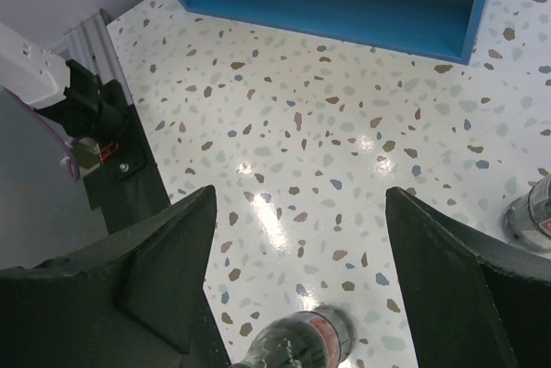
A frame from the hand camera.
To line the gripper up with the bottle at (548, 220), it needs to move 20 cm right.
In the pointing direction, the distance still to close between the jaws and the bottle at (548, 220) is 6 cm.
